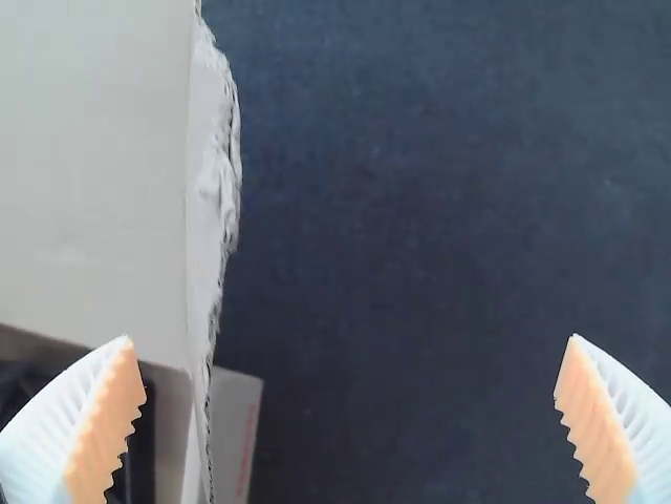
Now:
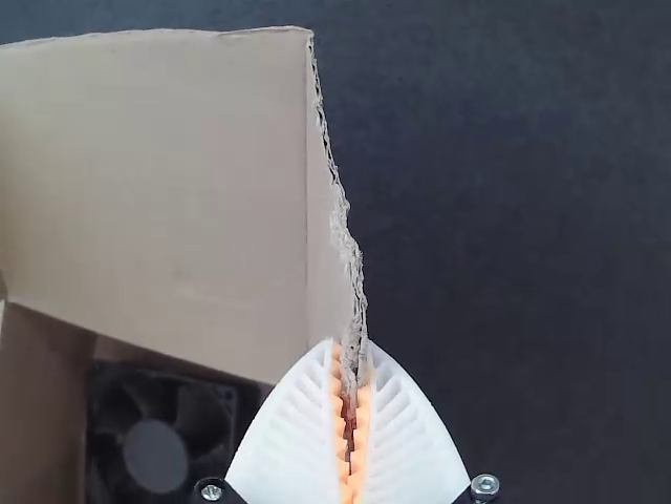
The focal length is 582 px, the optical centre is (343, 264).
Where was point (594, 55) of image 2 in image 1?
[498, 28]
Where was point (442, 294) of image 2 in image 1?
[339, 274]
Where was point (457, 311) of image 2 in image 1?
[356, 291]
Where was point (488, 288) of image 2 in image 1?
[387, 265]
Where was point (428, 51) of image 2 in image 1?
[322, 32]
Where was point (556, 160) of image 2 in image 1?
[456, 132]
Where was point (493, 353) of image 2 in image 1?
[397, 333]
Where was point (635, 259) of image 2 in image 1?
[549, 230]
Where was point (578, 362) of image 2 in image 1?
[492, 340]
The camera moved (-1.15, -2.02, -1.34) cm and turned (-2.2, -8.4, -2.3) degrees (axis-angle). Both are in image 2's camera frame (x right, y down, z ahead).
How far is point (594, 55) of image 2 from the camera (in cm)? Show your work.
In image 1: (498, 28)
Lens distortion: too large to triangulate
Estimated depth ~ 29.8 cm
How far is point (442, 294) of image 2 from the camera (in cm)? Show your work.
In image 1: (339, 274)
Lens distortion: small
Corrected for the turn = (339, 274) rotated by (2.2, 8.4, 2.3) degrees = (425, 253)
Shift in y = 253 - 294 = -41 px
Pixels from centre = 253 - 264 = -11 px
Depth = (focal length * move down - pixels from centre * move ahead) / shift = (582 * (-2.02) - (-11) * (-1.34)) / (-41) = (-1175.64 - 14.74) / (-41) = -1190.38 / (-41) = 29.0 cm
